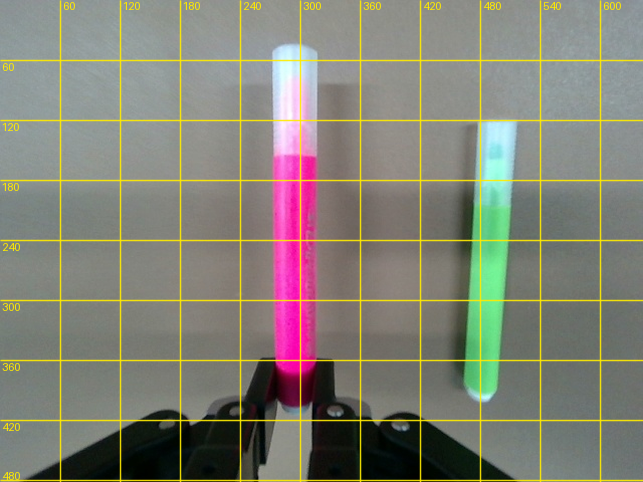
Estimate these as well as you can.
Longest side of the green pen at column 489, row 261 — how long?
13.1 cm
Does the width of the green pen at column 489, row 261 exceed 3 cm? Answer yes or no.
no
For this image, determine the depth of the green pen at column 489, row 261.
17.1 cm
